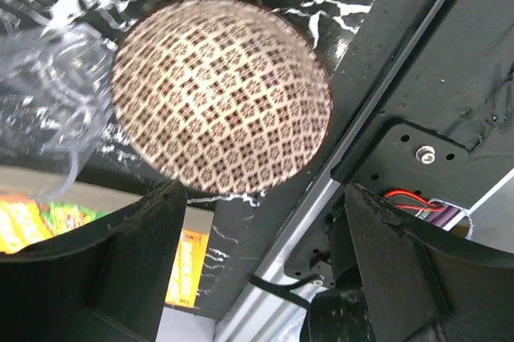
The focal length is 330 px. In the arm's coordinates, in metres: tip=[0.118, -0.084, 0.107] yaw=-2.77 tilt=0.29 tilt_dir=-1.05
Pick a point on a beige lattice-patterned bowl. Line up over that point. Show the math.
Beige lattice-patterned bowl: pixel (221, 92)
Spot straight below the gripper: (273, 102)
Gap right in the image ≈ -0.035 m
Gap up in the image ≈ 0.003 m
Image right, in the arm's axes = (cos(yaw), sin(yaw)) = (cos(-2.77), sin(-2.77)) = (-0.932, -0.363)
Image up, in the arm's axes = (-sin(yaw), cos(yaw)) = (0.363, -0.932)
Move = gap right × image right + gap up × image up = -0.035 × (-0.932, -0.363) + 0.003 × (0.363, -0.932) = (0.034, 0.010) m
Goal = tip + move = (0.118, -0.084) + (0.034, 0.010) = (0.152, -0.074) m
Length of the move = √(0.034² + 0.010²) = 0.035 m
Lined up before the move (within 0.02 m)? 0.035 ≥ 0.02, so no
